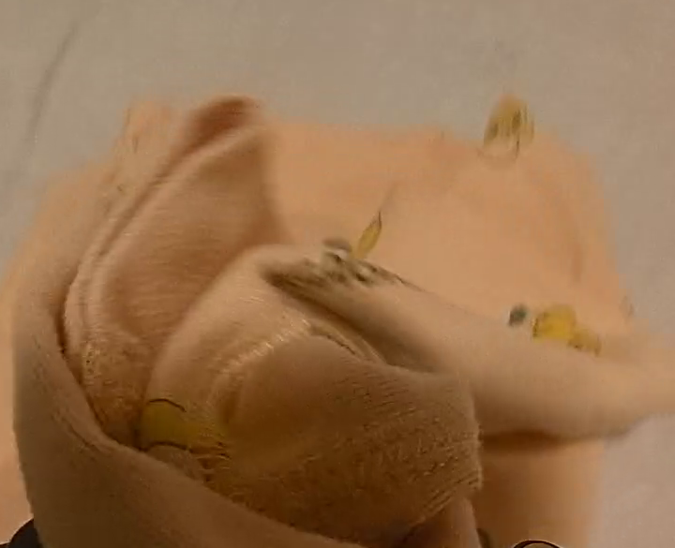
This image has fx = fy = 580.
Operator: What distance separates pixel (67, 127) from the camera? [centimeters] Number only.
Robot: 23.8
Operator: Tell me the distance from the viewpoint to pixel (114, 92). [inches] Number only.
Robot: 9.8
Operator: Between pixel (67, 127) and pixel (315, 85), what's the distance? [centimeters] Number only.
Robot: 11.4
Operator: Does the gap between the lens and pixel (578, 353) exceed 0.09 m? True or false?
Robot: True.
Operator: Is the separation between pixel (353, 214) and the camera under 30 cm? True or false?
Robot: True.
